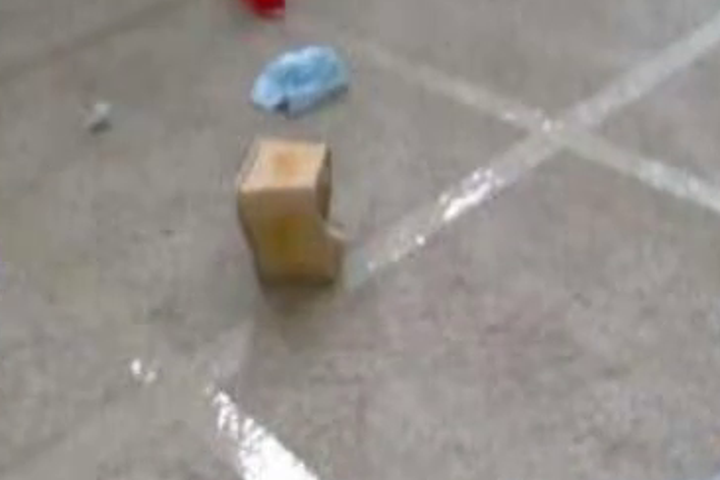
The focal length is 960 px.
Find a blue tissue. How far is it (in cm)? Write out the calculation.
Pixel: (301, 79)
Endpoints: (254, 104), (342, 60)
Size in the image = √((342 − 254)² + (104 − 60)²) = 98 px
Real size ≈ 12.2 cm
Distance from the camera = focal length × real size ÷ size in the image = 960 × 12.2 ÷ 98 = 119.5 cm
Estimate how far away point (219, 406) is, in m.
0.82
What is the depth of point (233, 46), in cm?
139.6
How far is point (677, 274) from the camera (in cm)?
91.4
